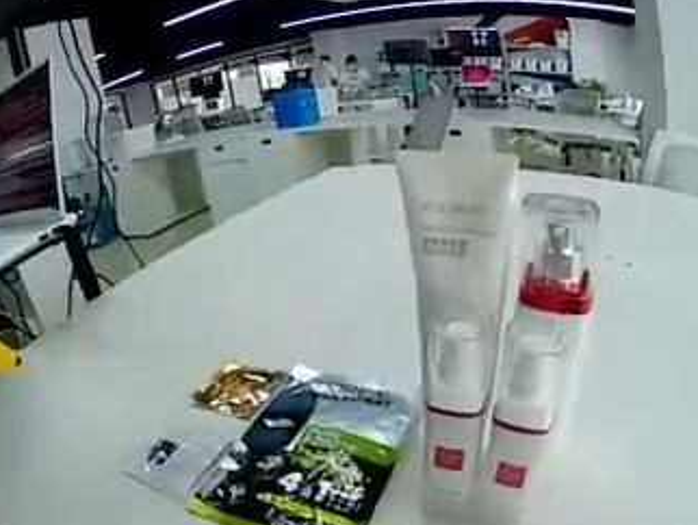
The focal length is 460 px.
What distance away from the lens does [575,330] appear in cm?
19.8

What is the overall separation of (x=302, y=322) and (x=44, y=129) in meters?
0.452

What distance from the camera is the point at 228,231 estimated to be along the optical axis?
81.7cm

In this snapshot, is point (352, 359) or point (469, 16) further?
point (469, 16)

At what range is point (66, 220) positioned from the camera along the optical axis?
1.769ft

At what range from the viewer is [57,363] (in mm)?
440

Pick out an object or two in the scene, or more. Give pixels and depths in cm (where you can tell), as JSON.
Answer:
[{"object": "flat sachets", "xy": [306, 465], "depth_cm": 27.1}, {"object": "tall tube", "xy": [454, 313]}]

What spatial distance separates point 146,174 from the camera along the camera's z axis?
10.960 ft

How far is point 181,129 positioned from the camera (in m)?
3.994

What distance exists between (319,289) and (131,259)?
9.569 feet

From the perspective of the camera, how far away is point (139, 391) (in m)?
0.371

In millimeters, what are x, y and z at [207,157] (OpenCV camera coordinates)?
(-937, -751, 2975)

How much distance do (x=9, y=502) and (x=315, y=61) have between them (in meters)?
6.034

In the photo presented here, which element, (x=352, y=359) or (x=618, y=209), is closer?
(x=352, y=359)

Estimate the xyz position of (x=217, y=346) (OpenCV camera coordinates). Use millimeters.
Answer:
(-130, 81, 432)

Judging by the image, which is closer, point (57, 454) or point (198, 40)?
point (57, 454)

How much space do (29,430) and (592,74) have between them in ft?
19.400

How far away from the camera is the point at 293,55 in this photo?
555.4 centimetres
